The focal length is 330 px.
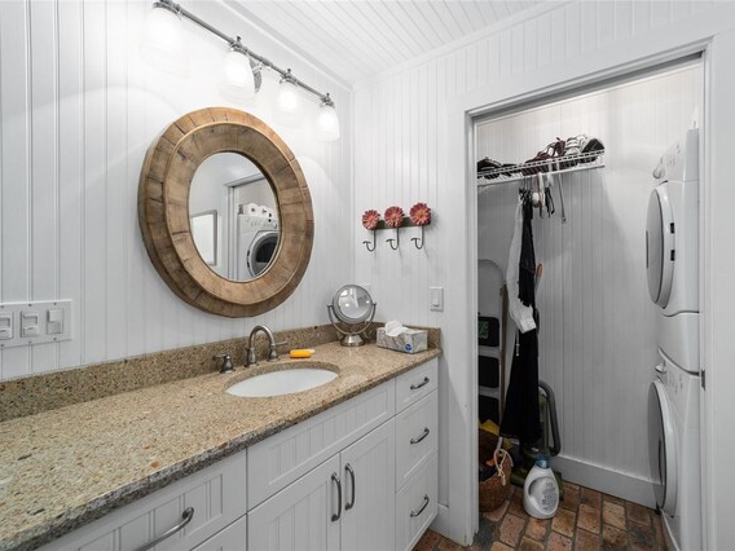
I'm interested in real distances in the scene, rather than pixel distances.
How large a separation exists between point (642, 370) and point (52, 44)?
2.92 m

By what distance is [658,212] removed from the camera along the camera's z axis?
4.46ft

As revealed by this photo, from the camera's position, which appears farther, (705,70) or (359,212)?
(359,212)

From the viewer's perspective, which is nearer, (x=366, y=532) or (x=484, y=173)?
(x=366, y=532)

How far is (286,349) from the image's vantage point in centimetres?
169

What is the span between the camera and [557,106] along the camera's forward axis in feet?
7.02

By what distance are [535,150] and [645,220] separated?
2.61 feet

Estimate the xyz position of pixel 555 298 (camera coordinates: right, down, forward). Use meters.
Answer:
(1.23, 0.15, 2.13)

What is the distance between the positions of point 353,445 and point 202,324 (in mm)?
778

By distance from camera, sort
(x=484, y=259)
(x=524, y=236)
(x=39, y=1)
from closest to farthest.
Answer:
(x=39, y=1), (x=524, y=236), (x=484, y=259)

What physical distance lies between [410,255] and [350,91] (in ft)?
3.76

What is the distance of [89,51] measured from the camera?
43.7 inches

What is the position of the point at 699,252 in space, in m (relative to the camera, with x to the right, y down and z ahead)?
(1.20, -0.08, 1.16)

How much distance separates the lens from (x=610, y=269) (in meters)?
1.95

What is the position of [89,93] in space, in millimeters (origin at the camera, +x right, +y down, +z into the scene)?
(-895, -588, 1109)

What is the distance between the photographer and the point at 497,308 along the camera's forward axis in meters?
2.33

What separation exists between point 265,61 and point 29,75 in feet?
2.76

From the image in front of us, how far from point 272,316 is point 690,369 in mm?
1728

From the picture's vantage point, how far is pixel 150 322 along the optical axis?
1.25 metres

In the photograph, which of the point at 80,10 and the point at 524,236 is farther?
the point at 524,236

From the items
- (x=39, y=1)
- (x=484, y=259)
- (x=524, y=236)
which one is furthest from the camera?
(x=484, y=259)

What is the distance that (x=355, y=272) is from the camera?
2133 mm

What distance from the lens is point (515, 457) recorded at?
218cm
